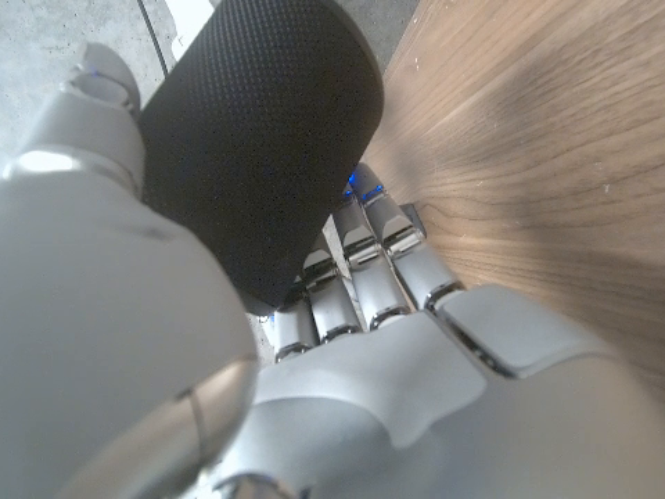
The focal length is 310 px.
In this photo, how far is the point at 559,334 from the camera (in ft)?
0.200

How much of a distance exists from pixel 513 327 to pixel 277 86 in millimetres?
82

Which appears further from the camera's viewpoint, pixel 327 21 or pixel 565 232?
pixel 565 232

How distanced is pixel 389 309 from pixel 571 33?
0.553 ft

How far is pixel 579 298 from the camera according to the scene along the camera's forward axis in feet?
0.587

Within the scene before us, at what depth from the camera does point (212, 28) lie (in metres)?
0.084

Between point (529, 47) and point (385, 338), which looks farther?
point (529, 47)

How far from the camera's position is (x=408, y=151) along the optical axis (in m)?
0.417

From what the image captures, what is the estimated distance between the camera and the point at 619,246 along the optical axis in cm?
15.0

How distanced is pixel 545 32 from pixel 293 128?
17.2cm

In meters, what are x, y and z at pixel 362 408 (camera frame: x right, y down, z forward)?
(0.006, 0.028, 0.058)

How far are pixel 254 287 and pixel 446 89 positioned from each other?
0.279 m

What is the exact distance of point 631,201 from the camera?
14.2cm

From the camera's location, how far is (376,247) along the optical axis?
0.109 m

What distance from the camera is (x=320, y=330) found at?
3.93 inches

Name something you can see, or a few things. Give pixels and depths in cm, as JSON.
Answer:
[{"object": "speaker", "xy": [261, 139], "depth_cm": 9.0}]

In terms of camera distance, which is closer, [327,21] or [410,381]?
[410,381]

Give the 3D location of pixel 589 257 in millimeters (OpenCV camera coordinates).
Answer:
(140, 4, 168)
